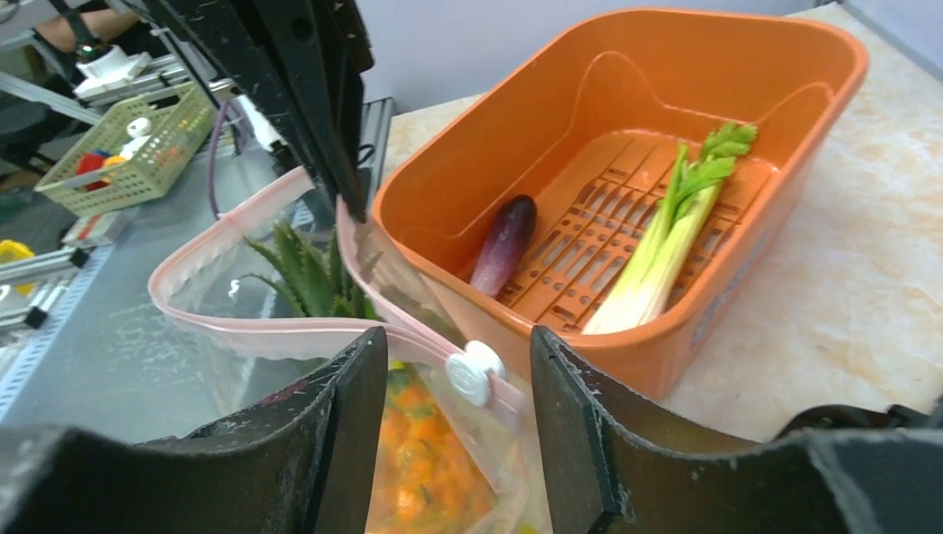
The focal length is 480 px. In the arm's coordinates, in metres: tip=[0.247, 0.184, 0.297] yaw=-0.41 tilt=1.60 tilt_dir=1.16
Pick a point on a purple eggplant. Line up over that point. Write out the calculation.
Purple eggplant: pixel (515, 221)
Where the gripper would land: below the picture
Gap right in the picture ≈ -0.002 m
Gap up in the picture ≈ 0.288 m
Picture right, in the arm's axes = (cos(yaw), sin(yaw)) = (cos(-0.41), sin(-0.41)) = (0.917, -0.399)
Picture up, in the arm's axes = (-sin(yaw), cos(yaw)) = (0.399, 0.917)
Move = gap right × picture right + gap up × picture up = -0.002 × (0.917, -0.399) + 0.288 × (0.399, 0.917) = (0.113, 0.265) m
Goal = tip + move = (0.247, 0.184) + (0.113, 0.265) = (0.360, 0.449) m
Length of the move = √(0.113² + 0.265²) = 0.288 m
Lined up already (within 0.02 m)? 0.288 ≥ 0.02, so no
